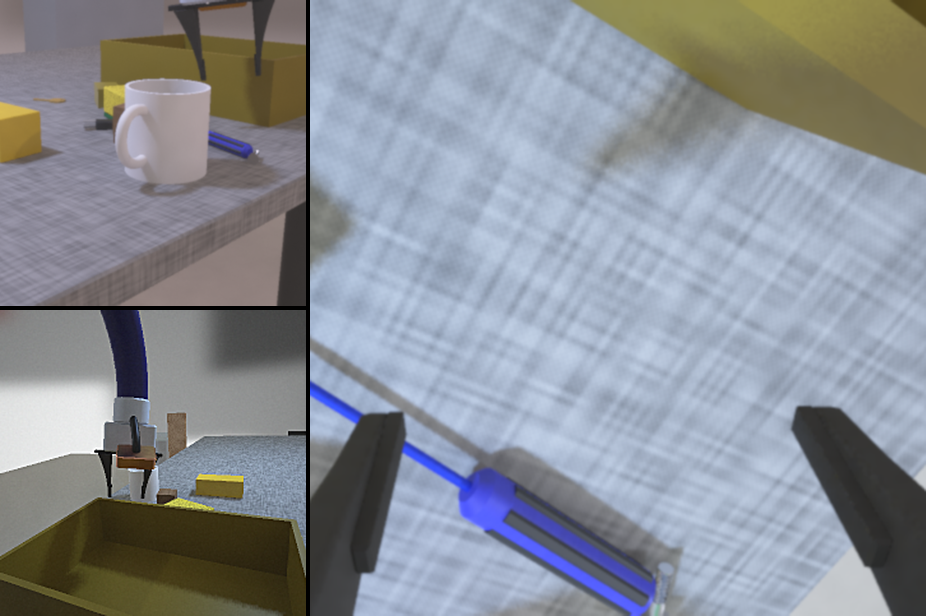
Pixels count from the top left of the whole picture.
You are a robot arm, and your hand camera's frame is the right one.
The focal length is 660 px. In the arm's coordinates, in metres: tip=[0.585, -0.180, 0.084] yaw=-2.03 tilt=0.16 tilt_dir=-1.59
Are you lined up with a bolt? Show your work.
Bolt: at (660, 591)
Where the gripper would land: (532, 260)
Offset right in the image ≈ 0.038 m
Offset up in the image ≈ -0.108 m
Image right, in the arm's axes = (cos(yaw), sin(yaw)) = (cos(-2.03), sin(-2.03)) = (-0.443, -0.896)
Image up, in the arm's axes = (-sin(yaw), cos(yaw)) = (0.896, -0.443)
Move = offset right × image right + offset up × image up = 0.038 × (-0.443, -0.896) + (-0.108) × (0.896, -0.443) = (-0.114, 0.014) m
New position = tip + move = (0.585, -0.180) + (-0.114, 0.014) = (0.471, -0.166) m
Length of the move = √((-0.114)² + 0.014²) = 0.115 m
Lined up (within 0.02 m)? 0.115 ≥ 0.02, so no
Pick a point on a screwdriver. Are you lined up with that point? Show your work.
Screwdriver: at (522, 521)
Where the gripper would land: (532, 260)
Offset right in the image ≈ -0.006 m
Offset up in the image ≈ -0.068 m
Image right, in the arm's axes = (cos(yaw), sin(yaw)) = (cos(-2.03), sin(-2.03)) = (-0.443, -0.896)
Image up, in the arm's axes = (-sin(yaw), cos(yaw)) = (0.896, -0.443)
Move = offset right × image right + offset up × image up = -0.006 × (-0.443, -0.896) + (-0.068) × (0.896, -0.443) = (-0.058, 0.036) m
New position = tip + move = (0.585, -0.180) + (-0.058, 0.036) = (0.527, -0.144) m
Length of the move = √((-0.058)² + 0.036²) = 0.068 m
Lined up (within 0.02 m)? 0.068 ≥ 0.02, so no
